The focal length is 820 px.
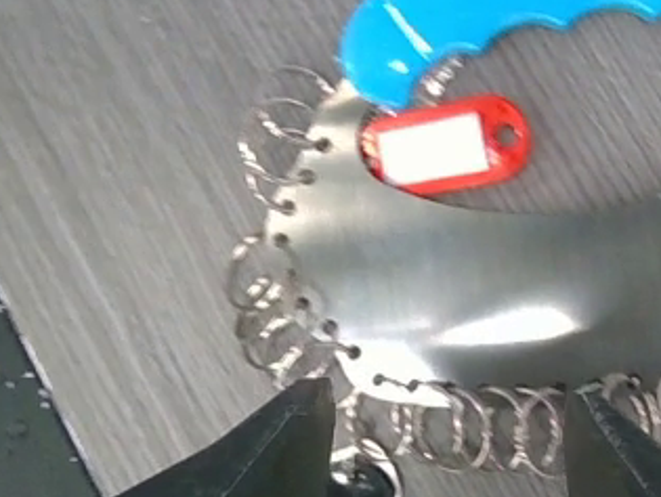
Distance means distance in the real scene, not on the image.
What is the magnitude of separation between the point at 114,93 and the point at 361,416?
11.7cm

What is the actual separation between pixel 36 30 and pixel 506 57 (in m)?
0.139

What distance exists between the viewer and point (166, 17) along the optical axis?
248mm

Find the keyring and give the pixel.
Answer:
[582,258]

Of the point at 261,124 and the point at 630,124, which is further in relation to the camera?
the point at 261,124

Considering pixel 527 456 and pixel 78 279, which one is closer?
pixel 527 456

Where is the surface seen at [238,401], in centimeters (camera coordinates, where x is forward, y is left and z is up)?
(23.5, 2.5, -4.3)

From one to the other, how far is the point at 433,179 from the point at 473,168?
0.012 meters

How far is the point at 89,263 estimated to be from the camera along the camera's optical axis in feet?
0.826

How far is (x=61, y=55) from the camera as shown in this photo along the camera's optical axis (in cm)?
25.8

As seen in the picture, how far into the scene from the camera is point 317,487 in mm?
139

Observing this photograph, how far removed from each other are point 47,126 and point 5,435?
9.2 cm

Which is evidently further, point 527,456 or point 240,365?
point 240,365

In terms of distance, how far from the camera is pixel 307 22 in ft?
0.768

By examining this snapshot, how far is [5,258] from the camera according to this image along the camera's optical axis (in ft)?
0.855

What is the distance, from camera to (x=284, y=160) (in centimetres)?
23.4

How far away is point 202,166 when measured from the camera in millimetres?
242

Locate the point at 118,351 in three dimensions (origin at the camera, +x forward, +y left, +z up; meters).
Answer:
(0.247, 0.060, -0.030)
